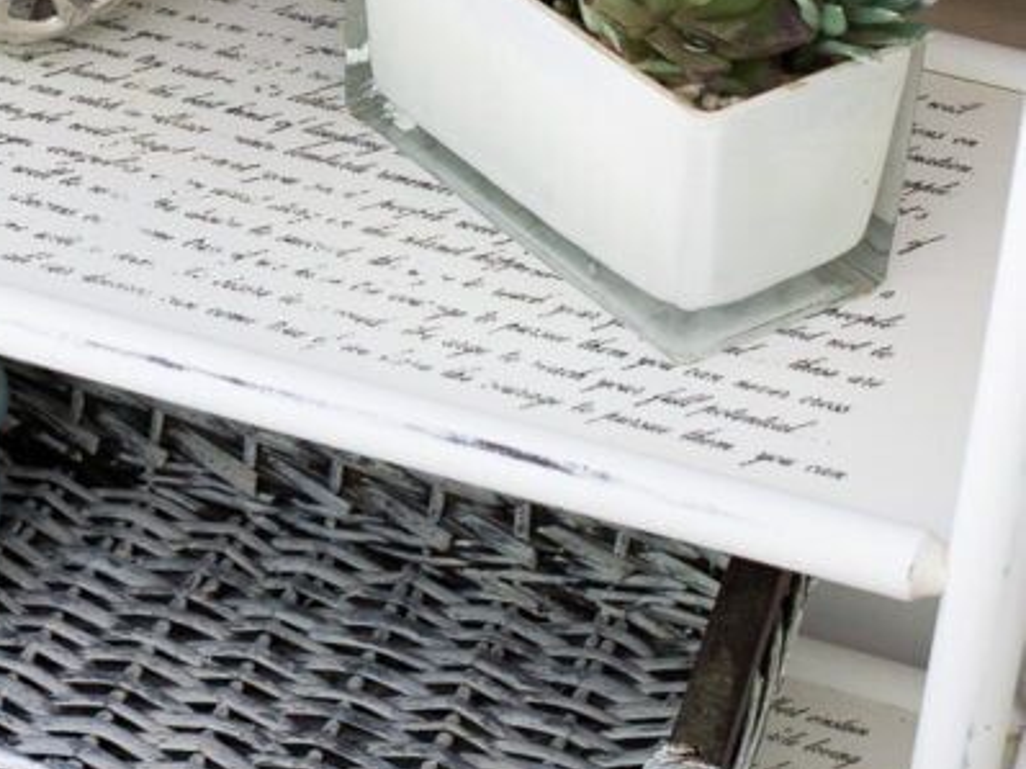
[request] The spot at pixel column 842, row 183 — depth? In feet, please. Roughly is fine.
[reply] 4 feet
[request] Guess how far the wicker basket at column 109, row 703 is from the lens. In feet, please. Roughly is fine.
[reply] 5 feet
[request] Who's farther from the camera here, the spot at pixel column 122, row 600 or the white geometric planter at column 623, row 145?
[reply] The spot at pixel column 122, row 600
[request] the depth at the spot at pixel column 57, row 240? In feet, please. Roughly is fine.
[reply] 4 feet
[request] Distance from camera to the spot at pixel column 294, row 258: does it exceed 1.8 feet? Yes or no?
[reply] Yes
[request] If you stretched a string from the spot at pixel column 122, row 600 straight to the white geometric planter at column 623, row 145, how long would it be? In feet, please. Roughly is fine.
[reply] 1 foot
